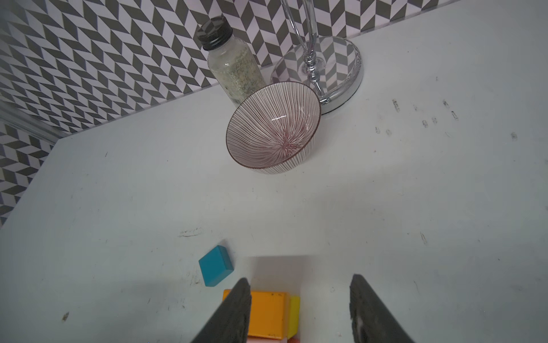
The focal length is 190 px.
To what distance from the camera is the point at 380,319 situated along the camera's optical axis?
0.065 m

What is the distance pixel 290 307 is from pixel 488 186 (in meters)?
0.209

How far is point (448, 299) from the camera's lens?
0.152 m

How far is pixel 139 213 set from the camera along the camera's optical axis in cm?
29.4

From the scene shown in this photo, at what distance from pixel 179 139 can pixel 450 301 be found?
415mm

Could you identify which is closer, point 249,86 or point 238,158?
point 238,158

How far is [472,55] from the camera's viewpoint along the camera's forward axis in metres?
0.244

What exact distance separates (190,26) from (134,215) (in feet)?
1.005

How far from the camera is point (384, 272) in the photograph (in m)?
0.172

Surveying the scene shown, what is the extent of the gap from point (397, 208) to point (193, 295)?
237 mm

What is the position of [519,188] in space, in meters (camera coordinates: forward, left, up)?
(0.169, -0.200, -0.004)

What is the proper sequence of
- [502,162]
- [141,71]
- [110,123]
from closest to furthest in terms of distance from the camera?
[502,162] < [141,71] < [110,123]

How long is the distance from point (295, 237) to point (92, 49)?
476 mm

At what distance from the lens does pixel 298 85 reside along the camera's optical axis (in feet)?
0.716

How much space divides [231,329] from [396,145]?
22.5 centimetres

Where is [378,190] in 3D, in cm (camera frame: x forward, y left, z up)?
(20.5, -8.9, -0.8)

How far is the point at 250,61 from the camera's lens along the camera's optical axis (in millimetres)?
263

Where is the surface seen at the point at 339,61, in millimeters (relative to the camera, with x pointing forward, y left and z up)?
(279, -66, 165)

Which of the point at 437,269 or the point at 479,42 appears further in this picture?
the point at 479,42

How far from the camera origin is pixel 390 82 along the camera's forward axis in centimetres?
26.2

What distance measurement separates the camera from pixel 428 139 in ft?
0.698

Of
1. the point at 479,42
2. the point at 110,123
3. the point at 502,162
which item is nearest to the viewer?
the point at 502,162

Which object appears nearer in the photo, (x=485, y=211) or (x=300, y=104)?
(x=485, y=211)
